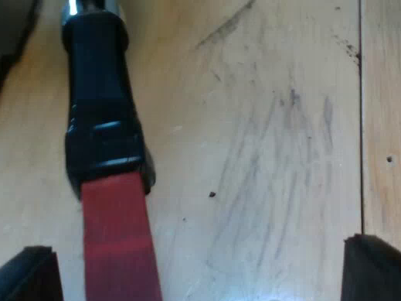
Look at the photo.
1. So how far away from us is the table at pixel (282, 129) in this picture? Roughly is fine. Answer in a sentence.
It's 31cm away.
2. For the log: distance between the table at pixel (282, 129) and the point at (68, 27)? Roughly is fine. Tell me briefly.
16cm or so.
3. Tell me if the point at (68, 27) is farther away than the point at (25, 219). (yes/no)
no
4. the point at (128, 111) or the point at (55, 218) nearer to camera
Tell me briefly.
The point at (128, 111), it seems.
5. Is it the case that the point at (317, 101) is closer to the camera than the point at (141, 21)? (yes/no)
yes
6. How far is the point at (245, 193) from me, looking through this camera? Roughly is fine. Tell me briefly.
About 29cm.
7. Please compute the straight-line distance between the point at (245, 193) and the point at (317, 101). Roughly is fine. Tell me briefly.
Around 8cm, point to point.
